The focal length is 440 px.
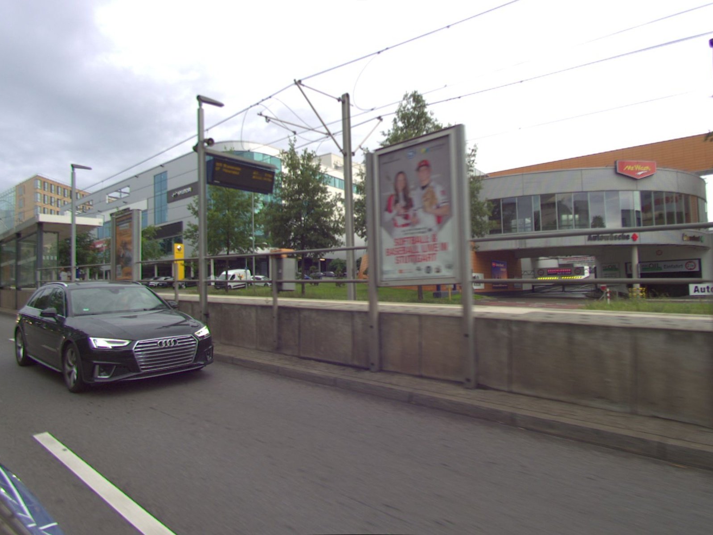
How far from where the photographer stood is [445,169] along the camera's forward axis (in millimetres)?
5471

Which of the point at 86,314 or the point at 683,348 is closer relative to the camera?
the point at 683,348

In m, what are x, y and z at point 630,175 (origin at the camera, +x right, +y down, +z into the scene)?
(24.55, -7.97, 39.37)

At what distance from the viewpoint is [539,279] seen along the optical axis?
463 centimetres

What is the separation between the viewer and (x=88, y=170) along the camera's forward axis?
15388 mm

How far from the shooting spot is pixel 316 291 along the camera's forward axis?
48.8 meters

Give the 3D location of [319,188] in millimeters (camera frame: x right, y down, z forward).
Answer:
(-2989, -6187, 36057)

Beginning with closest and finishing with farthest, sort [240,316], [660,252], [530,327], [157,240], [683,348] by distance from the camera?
[683,348] < [530,327] < [240,316] < [660,252] < [157,240]

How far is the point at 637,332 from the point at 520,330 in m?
1.11

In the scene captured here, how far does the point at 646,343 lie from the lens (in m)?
4.00

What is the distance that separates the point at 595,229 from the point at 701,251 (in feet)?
188

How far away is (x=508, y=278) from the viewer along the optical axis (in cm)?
488

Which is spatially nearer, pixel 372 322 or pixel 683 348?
pixel 683 348

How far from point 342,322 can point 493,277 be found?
8.17 ft

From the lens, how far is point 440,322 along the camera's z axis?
5.50 metres

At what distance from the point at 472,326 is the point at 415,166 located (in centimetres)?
211

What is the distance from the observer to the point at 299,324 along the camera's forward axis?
7241 mm

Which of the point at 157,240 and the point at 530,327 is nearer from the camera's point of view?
the point at 530,327

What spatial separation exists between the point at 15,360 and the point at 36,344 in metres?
2.10

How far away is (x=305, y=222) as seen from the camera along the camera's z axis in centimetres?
3631

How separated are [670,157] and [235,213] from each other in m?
49.1

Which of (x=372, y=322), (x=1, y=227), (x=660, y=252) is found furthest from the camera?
(x=660, y=252)

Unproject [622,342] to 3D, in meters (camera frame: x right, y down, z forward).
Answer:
(2.50, 0.68, 4.13)
